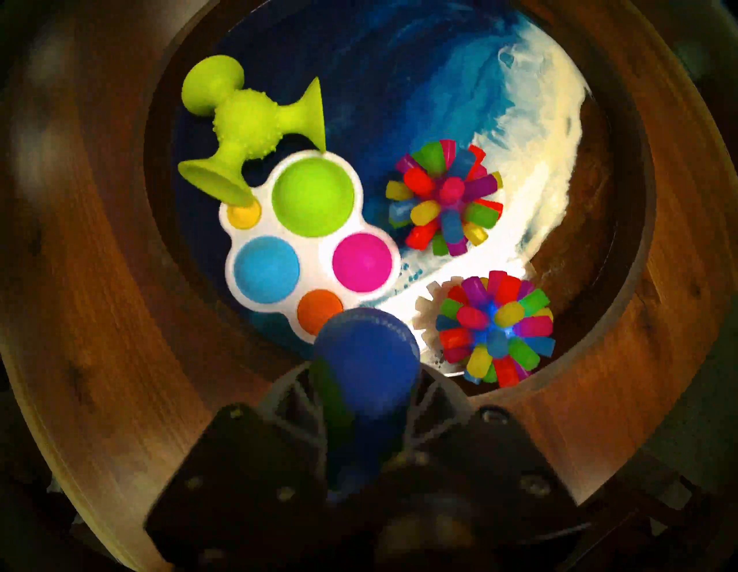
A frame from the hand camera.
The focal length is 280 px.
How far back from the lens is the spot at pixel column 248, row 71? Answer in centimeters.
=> about 21.4 cm
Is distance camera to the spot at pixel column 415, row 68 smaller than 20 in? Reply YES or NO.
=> YES
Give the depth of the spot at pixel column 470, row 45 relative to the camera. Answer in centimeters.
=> about 22.2 cm
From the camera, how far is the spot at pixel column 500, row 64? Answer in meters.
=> about 0.222 m
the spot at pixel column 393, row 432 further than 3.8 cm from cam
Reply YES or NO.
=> YES
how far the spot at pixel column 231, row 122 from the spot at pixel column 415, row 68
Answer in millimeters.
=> about 162 mm
